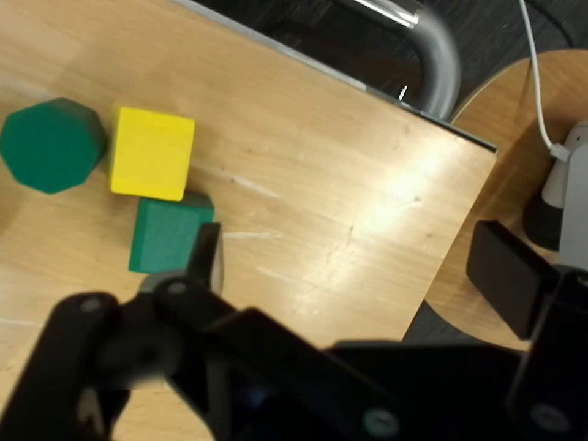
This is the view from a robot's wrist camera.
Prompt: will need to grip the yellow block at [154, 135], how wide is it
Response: Approximately 34mm

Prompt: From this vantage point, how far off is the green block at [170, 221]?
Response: Approximately 225mm

